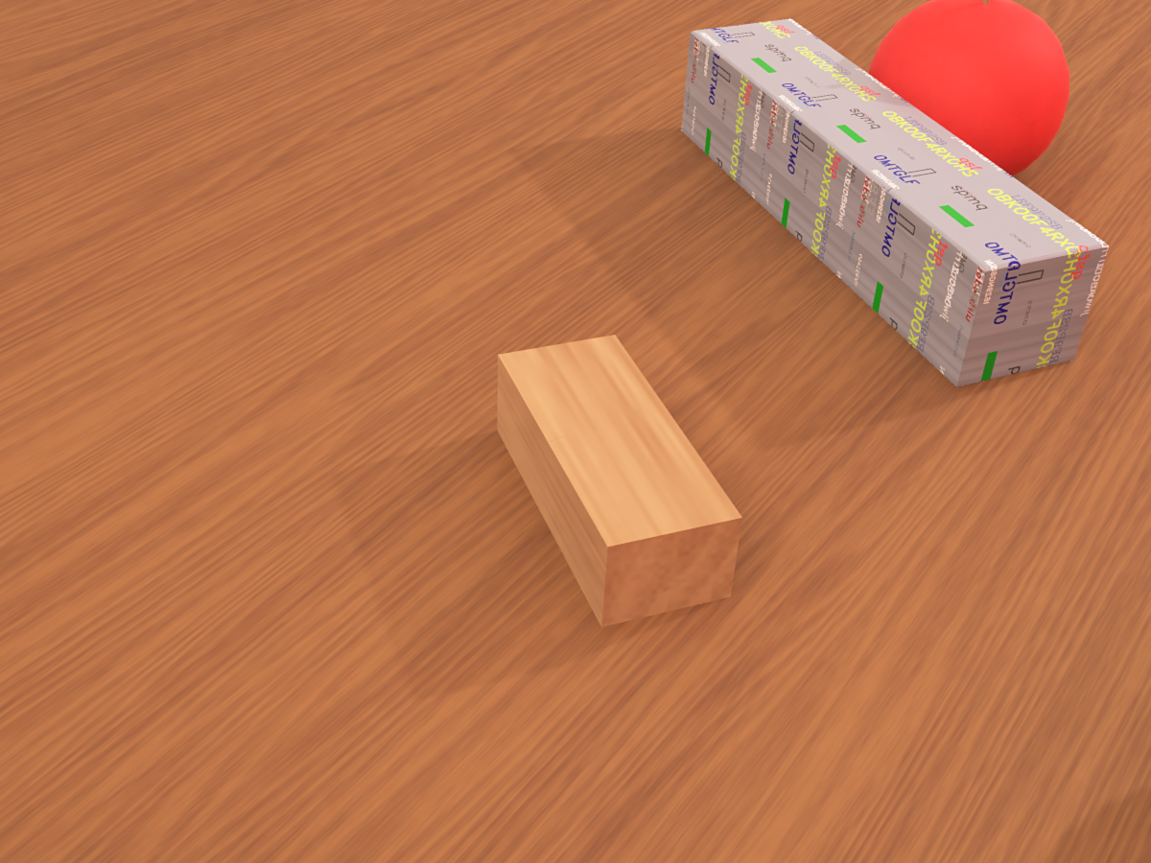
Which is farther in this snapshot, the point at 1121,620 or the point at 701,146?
the point at 701,146

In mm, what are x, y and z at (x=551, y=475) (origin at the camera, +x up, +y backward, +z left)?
(-11, -346, 6)

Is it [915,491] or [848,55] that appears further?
[848,55]

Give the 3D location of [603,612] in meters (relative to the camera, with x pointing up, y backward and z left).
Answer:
(-0.042, -0.326, -0.007)

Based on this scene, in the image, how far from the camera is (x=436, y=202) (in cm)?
49.0

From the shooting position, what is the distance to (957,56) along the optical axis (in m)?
0.473

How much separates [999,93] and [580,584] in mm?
244

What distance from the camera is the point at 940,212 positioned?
1.357 feet

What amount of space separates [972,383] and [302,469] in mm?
194

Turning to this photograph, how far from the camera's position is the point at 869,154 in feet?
1.451

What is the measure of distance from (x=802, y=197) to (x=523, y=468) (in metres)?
0.160

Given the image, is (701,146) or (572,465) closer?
(572,465)

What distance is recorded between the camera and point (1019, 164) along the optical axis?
0.492 metres

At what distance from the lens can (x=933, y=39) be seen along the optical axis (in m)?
0.479

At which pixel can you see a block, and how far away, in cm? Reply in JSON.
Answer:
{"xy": [616, 480], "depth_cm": 33.3}

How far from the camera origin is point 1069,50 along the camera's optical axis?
0.627 m

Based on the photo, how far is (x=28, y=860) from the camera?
27.3 centimetres

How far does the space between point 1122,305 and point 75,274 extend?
332mm
